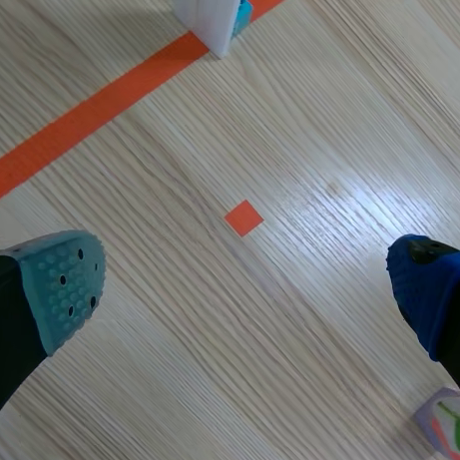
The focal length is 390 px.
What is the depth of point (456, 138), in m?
0.32
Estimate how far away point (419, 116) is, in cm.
31.4
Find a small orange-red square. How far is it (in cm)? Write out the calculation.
Pixel: (243, 219)
Endpoints: (234, 207), (252, 229)
Apparent size = √((252 − 234)² + (229 − 207)²) = 28 px
Actual size ≈ 1.9 cm
Distance from the camera = focal length × actual size / apparent size = 390 × 1.9 / 28 = 26.5 cm
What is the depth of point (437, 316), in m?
0.10
